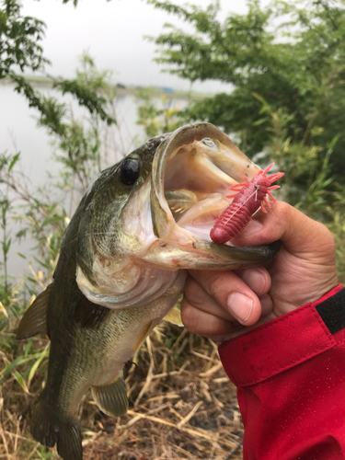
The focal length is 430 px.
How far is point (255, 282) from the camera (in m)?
0.30
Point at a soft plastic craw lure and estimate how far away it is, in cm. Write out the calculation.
Pixel: (244, 205)
Edge pixels: (213, 241), (273, 163)
Size in the image = √((273 - 213)² + (241 - 163)²) = 98 px
True size ≈ 5.7 cm
Distance = focal length · true size / size in the image = 430 · 5.7 / 98 = 25.0 cm
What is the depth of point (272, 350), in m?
0.30
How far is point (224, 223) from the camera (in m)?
0.25
